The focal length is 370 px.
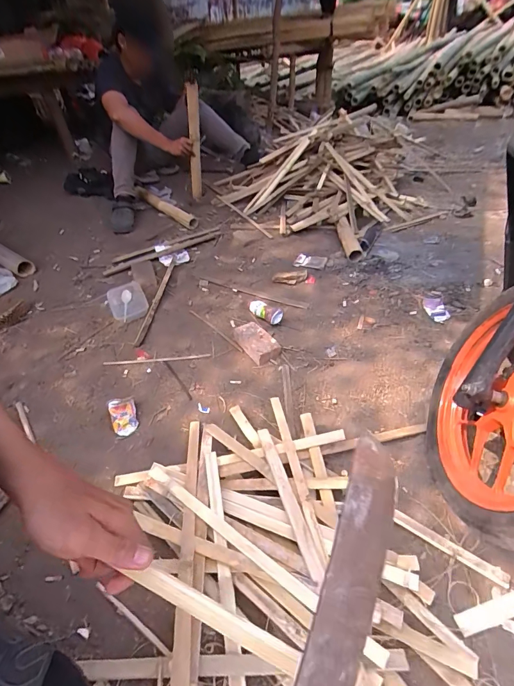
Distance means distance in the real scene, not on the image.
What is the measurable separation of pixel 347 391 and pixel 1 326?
1.225 metres

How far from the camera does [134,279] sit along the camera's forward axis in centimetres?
149.8

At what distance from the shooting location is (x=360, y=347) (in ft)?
3.722

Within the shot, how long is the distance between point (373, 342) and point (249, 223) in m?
0.973

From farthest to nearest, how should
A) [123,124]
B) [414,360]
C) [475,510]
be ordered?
[123,124] → [414,360] → [475,510]

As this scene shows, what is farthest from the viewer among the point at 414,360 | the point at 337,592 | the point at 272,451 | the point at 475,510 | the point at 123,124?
the point at 123,124

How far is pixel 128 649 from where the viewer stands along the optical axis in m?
0.610

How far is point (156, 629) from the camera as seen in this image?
631 millimetres

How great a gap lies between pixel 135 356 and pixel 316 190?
1.296 m

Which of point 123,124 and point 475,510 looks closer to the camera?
point 475,510

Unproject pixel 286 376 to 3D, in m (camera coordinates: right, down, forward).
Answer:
(0.084, 0.095, 1.062)

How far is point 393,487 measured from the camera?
0.857 ft

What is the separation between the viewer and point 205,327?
125.6cm

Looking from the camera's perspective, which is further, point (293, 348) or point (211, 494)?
point (293, 348)

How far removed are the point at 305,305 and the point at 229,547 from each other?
844mm

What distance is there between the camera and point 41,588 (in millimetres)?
685

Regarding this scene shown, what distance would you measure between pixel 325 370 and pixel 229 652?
2.234ft

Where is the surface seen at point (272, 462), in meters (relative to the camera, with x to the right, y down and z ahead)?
(0.033, 0.254, 0.788)

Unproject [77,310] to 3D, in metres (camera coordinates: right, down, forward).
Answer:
(-0.680, -0.123, 1.408)

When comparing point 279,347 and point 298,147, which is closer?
point 279,347

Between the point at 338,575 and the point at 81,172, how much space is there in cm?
264.8

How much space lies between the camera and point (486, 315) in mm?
814

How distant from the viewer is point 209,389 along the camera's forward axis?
103.8 centimetres
